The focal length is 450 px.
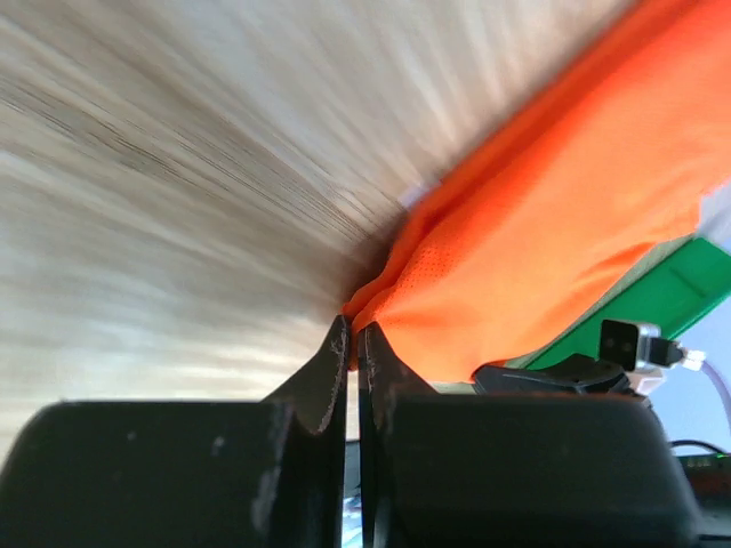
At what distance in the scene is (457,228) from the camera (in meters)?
0.145

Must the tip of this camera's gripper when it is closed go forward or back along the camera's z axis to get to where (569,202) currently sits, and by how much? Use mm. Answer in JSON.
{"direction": "forward", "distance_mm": 23}

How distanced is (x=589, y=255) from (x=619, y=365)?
0.160m

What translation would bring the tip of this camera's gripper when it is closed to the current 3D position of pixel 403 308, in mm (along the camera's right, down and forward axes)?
(17, -7, 13)

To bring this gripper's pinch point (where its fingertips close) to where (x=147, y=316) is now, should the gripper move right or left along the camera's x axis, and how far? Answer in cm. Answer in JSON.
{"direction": "left", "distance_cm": 5.2}

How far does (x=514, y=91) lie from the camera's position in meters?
0.126

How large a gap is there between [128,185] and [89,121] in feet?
0.047

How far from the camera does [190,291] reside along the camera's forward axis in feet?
0.374

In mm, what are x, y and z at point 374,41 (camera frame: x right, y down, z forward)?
(1, -47, 90)

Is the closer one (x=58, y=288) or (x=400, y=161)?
(x=58, y=288)

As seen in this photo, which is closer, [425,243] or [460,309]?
[425,243]

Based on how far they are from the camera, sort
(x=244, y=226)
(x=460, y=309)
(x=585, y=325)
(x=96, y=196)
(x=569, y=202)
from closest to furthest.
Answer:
(x=96, y=196)
(x=244, y=226)
(x=569, y=202)
(x=460, y=309)
(x=585, y=325)

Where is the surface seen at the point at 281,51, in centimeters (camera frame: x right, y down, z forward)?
(-1.5, -4.1, 8.1)

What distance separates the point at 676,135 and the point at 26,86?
0.200 m

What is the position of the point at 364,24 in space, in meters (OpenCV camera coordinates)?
(0.000, -0.048, 0.086)

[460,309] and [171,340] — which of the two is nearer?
[171,340]

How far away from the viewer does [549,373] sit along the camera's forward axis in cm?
35.8

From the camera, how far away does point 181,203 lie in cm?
9.3

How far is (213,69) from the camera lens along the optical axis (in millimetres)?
76

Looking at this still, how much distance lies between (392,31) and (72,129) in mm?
62

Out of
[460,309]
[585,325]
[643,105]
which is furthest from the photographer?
[585,325]

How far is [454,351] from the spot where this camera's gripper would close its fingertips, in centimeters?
10.6

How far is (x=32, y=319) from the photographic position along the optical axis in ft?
0.307

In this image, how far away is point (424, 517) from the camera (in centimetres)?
3.2

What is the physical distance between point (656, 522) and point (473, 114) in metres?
0.113

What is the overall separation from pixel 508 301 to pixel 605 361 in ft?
0.641

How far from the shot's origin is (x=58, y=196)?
7.8 cm
